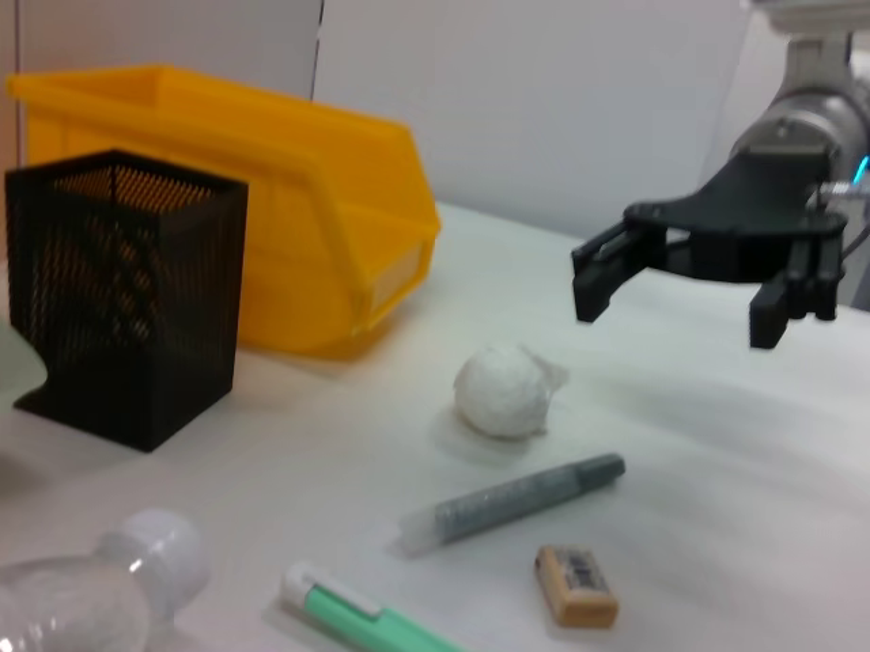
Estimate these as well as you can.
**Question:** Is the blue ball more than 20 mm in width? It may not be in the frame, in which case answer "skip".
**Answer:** skip

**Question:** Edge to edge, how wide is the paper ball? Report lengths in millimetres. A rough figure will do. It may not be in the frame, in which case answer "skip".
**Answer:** approximately 49 mm

